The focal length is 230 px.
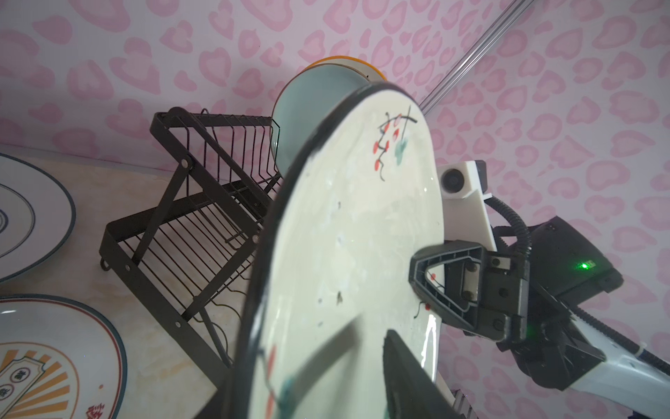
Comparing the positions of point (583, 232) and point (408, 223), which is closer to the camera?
point (408, 223)

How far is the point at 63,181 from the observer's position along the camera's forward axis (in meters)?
0.37

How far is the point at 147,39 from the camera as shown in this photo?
36.0 cm

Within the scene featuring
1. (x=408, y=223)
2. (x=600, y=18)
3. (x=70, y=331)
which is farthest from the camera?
(x=600, y=18)

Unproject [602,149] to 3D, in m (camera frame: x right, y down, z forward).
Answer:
(0.677, -0.138, 0.574)

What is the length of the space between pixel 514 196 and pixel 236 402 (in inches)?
33.38

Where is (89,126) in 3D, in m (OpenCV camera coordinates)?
(-0.407, -0.135, 0.402)

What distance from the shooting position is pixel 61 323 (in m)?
0.27

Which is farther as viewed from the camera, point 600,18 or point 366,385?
point 600,18

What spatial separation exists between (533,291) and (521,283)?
2.88 inches

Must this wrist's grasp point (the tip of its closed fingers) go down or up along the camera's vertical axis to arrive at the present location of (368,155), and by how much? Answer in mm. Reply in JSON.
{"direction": "up", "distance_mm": 71}

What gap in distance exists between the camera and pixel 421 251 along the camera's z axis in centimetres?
17.3

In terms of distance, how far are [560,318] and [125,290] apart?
0.52 meters

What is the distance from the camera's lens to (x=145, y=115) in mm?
432

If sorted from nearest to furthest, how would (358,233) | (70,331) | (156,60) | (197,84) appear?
(358,233), (70,331), (156,60), (197,84)

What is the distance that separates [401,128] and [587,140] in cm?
79.5

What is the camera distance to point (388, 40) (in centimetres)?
57.3

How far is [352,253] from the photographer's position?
0.10 meters

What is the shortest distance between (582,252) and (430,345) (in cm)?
16.2

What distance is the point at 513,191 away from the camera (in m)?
0.68

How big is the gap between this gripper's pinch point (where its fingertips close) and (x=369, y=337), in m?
0.04

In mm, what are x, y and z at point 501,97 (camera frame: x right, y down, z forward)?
(525, -313, 697)

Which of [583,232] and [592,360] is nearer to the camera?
[592,360]

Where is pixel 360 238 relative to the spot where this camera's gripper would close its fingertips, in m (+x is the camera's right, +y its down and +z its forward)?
(0.016, -0.039, 0.010)

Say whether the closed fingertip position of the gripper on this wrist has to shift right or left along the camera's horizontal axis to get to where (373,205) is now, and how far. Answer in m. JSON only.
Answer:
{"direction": "right", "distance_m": 0.023}

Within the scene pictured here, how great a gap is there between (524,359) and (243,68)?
58.6 centimetres

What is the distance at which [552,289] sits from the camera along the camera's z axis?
8.65 inches
